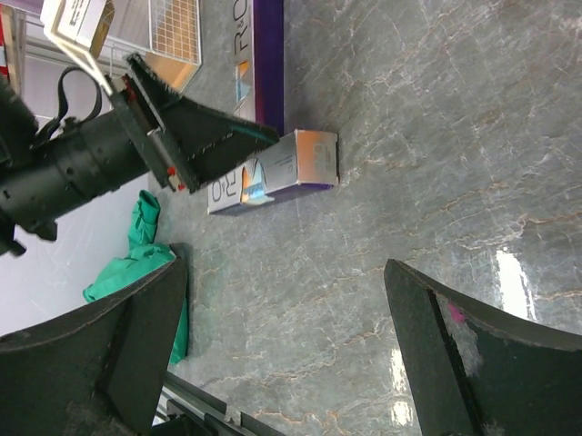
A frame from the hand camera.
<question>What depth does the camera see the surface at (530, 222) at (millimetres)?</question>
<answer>196 millimetres</answer>
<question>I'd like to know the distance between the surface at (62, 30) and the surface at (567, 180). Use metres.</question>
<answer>0.331 metres</answer>
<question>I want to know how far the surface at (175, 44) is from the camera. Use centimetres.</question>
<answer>64.4 centimetres</answer>
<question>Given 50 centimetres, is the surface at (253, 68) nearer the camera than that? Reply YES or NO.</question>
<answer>YES</answer>
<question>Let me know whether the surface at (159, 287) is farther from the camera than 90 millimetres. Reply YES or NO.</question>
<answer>YES</answer>
